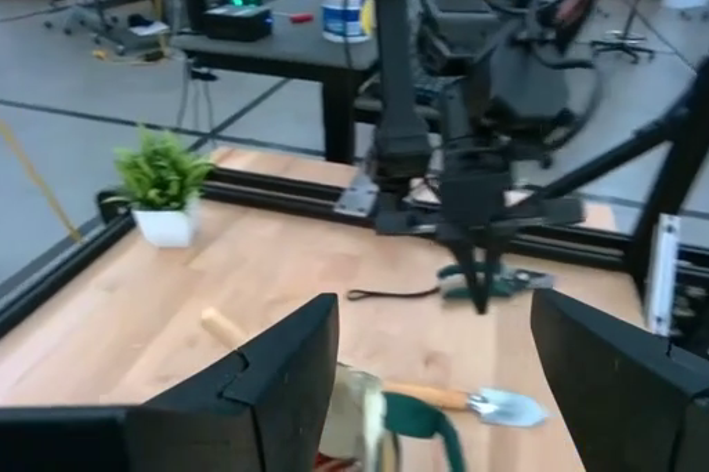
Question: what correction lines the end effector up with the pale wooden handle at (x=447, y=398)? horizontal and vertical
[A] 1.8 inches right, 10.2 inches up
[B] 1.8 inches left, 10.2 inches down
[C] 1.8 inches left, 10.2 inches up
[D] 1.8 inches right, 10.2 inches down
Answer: [D] 1.8 inches right, 10.2 inches down

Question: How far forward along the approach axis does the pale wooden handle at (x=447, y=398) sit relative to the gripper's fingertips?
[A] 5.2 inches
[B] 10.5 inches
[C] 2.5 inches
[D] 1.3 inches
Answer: [B] 10.5 inches

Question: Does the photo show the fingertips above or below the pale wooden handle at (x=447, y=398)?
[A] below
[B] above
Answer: [B] above

